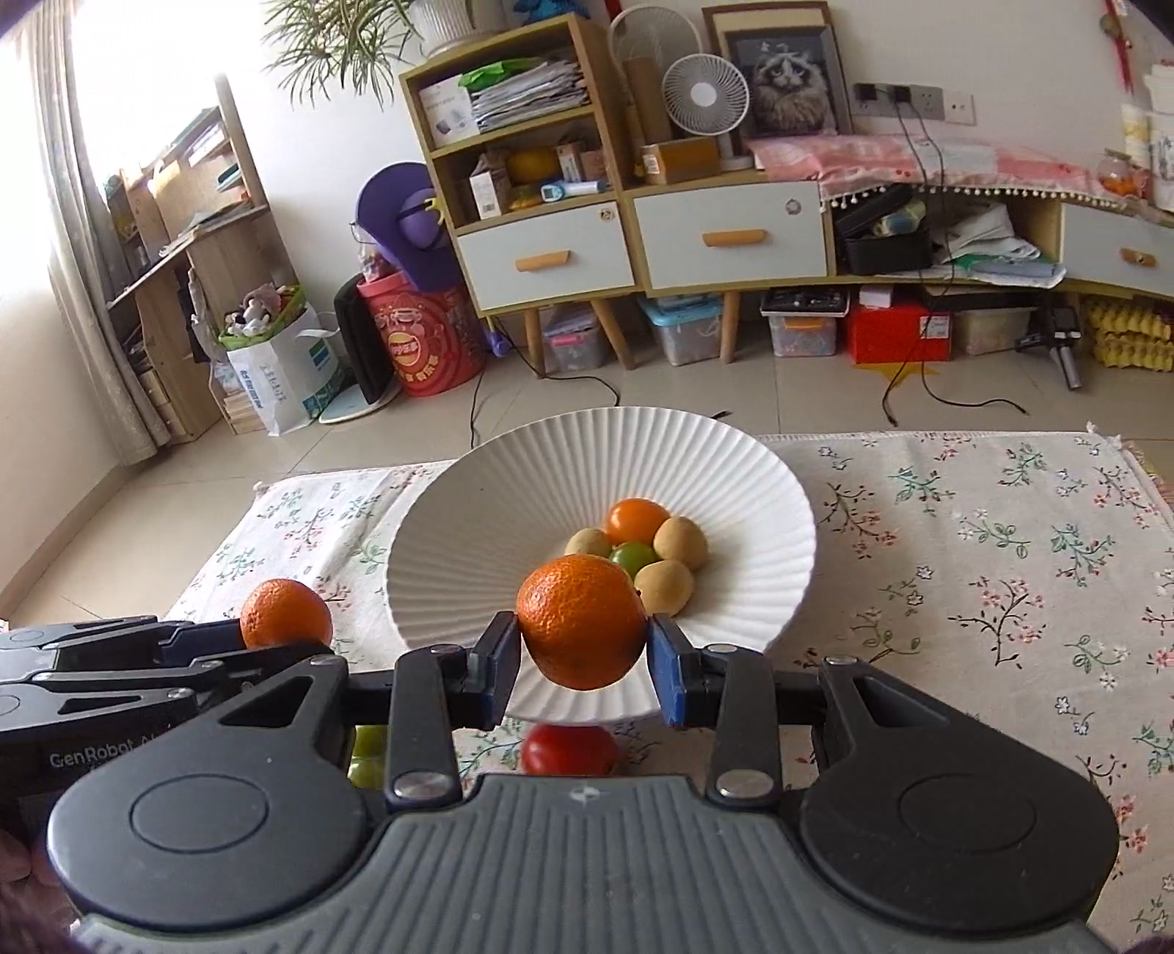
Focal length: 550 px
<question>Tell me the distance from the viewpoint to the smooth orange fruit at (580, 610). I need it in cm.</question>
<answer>About 12.9 cm.</answer>
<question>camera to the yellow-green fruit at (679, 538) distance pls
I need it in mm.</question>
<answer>About 251 mm.</answer>
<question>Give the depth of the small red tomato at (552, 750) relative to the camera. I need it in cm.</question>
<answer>About 18.6 cm.</answer>
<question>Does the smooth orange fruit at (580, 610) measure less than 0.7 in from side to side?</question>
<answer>No.</answer>
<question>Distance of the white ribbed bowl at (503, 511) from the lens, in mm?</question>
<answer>About 307 mm.</answer>
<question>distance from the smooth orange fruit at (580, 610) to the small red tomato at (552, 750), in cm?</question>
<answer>About 8.8 cm.</answer>
